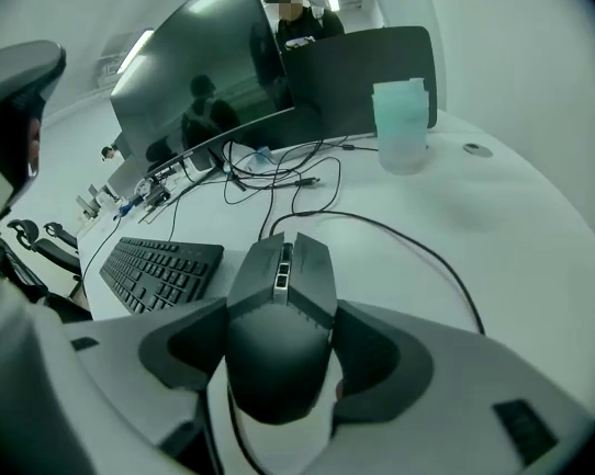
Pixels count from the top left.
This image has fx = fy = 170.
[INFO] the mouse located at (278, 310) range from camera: 7.8 cm
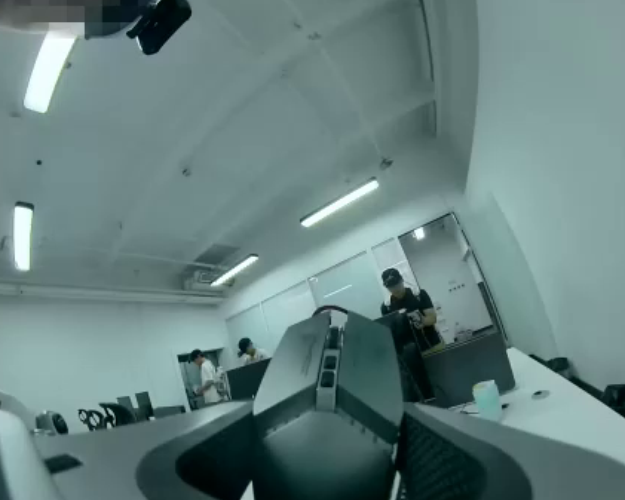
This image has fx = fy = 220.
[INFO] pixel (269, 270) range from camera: 426.8 cm
